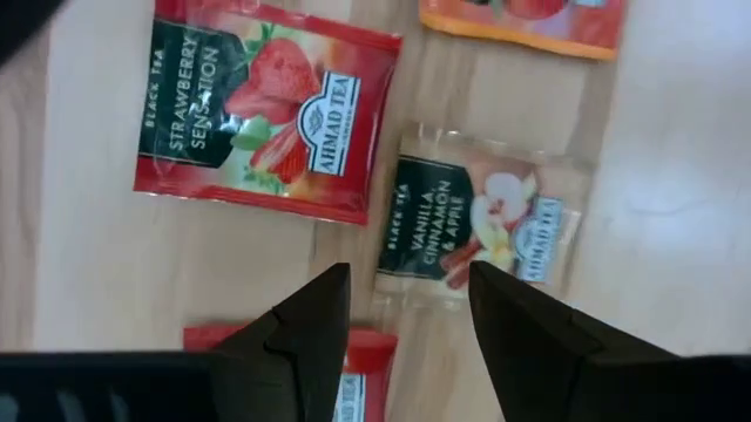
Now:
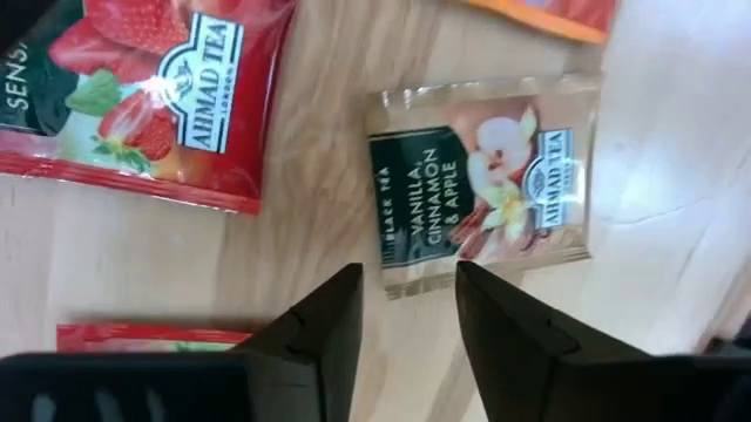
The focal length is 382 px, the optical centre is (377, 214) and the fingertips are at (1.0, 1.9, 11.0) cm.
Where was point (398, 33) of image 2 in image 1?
[444, 66]
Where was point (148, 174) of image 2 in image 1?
[283, 195]
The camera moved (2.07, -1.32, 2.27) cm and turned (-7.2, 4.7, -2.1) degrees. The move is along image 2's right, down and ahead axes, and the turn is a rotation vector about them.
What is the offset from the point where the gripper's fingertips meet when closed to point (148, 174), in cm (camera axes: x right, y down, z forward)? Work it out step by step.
In image 1: (283, 195)
Lens distortion: small
Corrected for the turn = (283, 195) rotated by (7.2, -4.7, 2.1) degrees = (249, 141)
Disparity in x = 249 - 148 = 101 px
Pixels from centre = 249 - 377 = -128 px
Depth = (focal length · move right - pixels from centre · move ahead) / disparity = (382 · 2.07 - (-128) · 2.27) / 101 = (790.74 - (-290.56)) / 101 = 1081.3 / 101 = 10.7 cm
Right of the camera = (x - centre x) · depth / focal length = (148 - 377) · 10.7 / 382 = -6.4 cm
Down from the camera = (y - centre y) · depth / focal length = (174 - 214) · 10.7 / 382 = -1.1 cm
From the fingertips = (right, down, depth) - fingertips = (-6.4, -1.1, 10.7) - (1.0, 1.9, 11.0) = (-7.4, -3.0, -0.3) cm
Between the fingers? no
